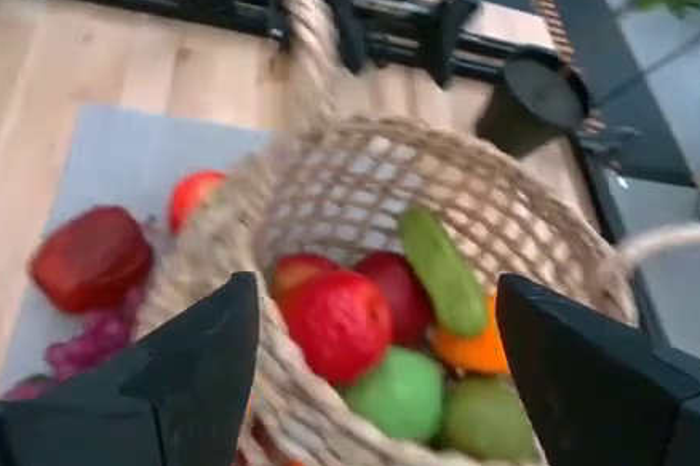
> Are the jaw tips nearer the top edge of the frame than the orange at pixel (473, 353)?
Yes.
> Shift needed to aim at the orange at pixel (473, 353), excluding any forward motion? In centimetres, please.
Needs 9.4 centimetres to the right and 19.2 centimetres down to point at the orange at pixel (473, 353).
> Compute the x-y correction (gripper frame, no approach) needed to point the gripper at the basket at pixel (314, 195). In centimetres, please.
Aligning the claw with the basket at pixel (314, 195) in gripper coordinates takes 3.0 centimetres to the left and 9.0 centimetres down.
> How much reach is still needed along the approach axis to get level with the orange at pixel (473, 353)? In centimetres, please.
Around 23.6 centimetres forward.
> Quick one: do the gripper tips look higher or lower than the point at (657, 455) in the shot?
The gripper tips are higher in the shot.
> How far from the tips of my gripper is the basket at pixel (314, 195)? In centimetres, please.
About 32.8 centimetres from the basket at pixel (314, 195).
